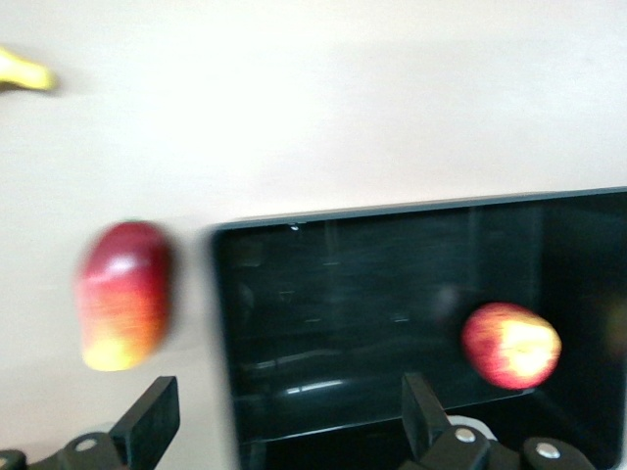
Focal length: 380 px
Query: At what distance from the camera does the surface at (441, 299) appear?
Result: 373 millimetres.
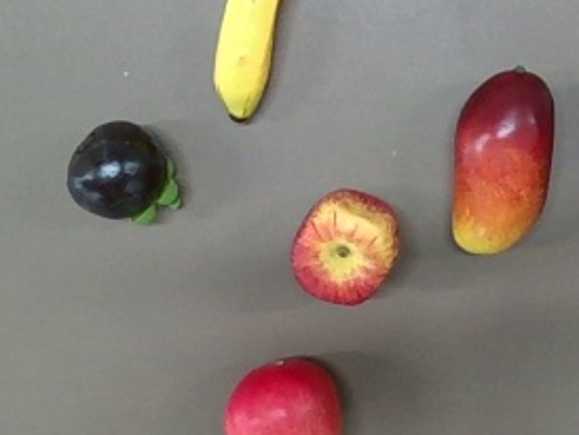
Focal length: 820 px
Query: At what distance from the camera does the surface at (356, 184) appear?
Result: 564 millimetres.
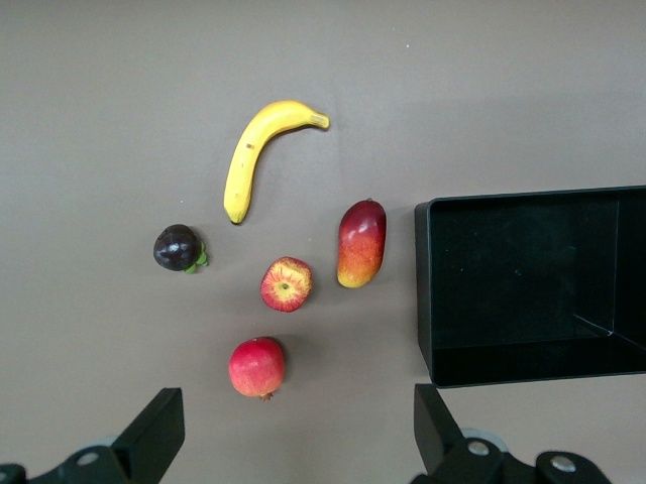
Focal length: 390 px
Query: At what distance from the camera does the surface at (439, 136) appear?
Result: 544 millimetres.
